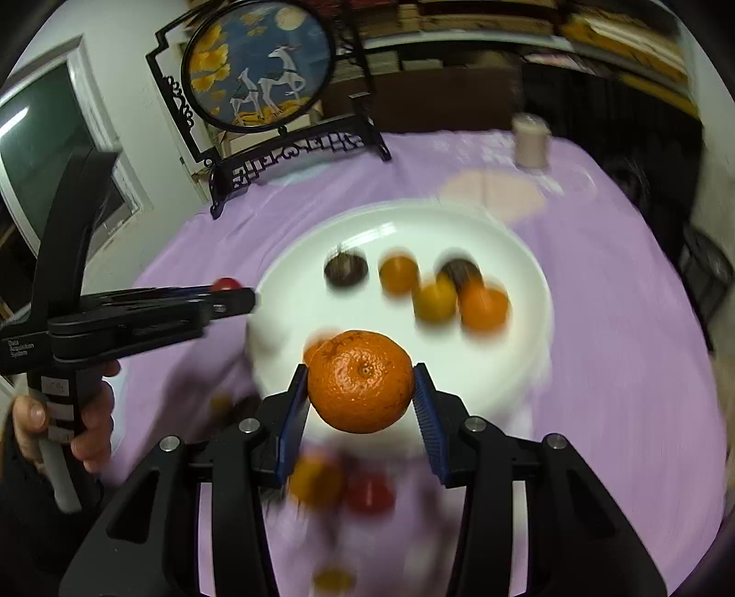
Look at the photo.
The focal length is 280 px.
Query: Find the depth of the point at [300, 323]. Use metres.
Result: 0.257
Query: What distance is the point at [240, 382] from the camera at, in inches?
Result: 9.1
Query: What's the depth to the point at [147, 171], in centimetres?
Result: 96.9
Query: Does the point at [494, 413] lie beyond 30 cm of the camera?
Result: no
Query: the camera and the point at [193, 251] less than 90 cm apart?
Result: yes
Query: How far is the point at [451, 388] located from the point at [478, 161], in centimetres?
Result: 41.8
